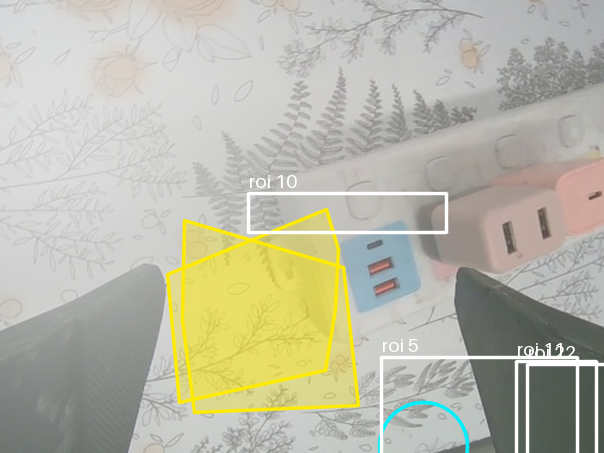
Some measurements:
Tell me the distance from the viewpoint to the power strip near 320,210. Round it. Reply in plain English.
Its depth is about 8 inches.
